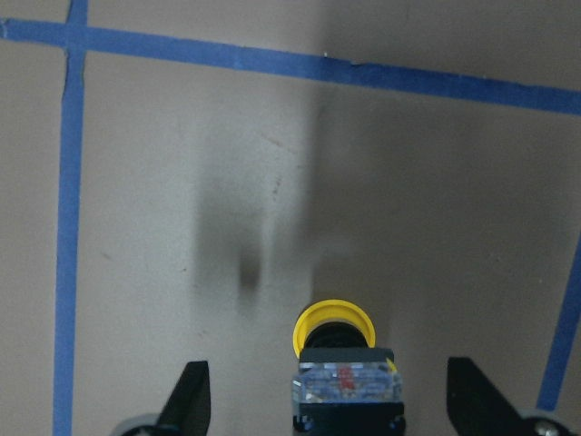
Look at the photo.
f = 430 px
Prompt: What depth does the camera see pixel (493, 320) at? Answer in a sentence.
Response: From where the picture was taken, pixel (493, 320) is about 206 millimetres away.

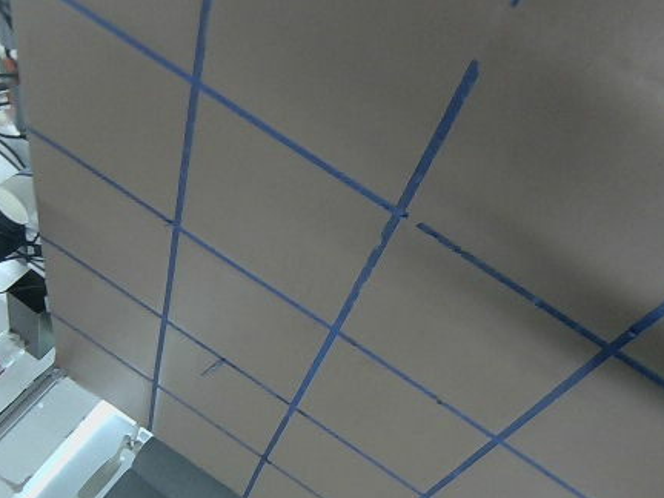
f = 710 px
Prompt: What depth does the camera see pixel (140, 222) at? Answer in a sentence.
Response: From where the picture was taken, pixel (140, 222) is about 935 millimetres away.

